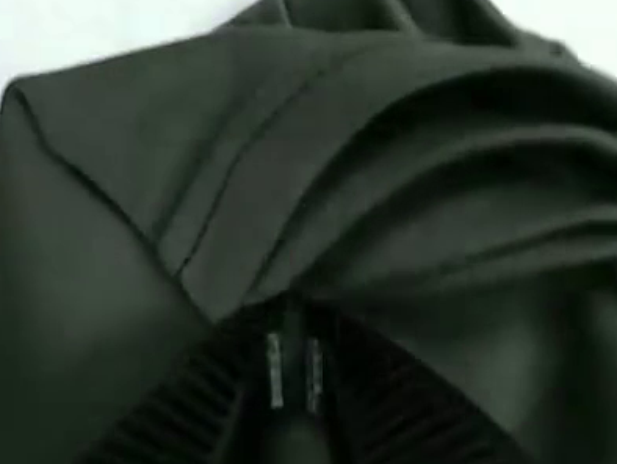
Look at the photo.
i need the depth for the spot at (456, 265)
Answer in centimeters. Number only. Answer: 12.7
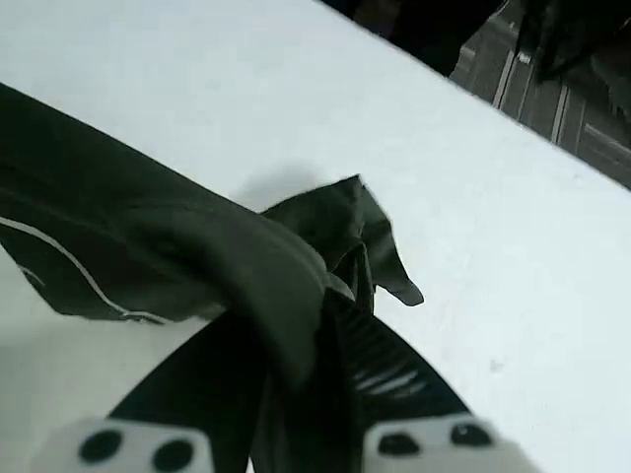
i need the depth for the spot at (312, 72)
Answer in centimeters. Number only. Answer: 38.3
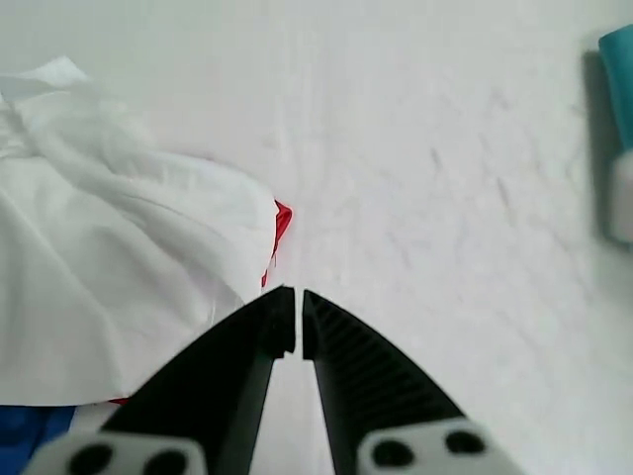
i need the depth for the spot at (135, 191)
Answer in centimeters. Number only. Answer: 21.2
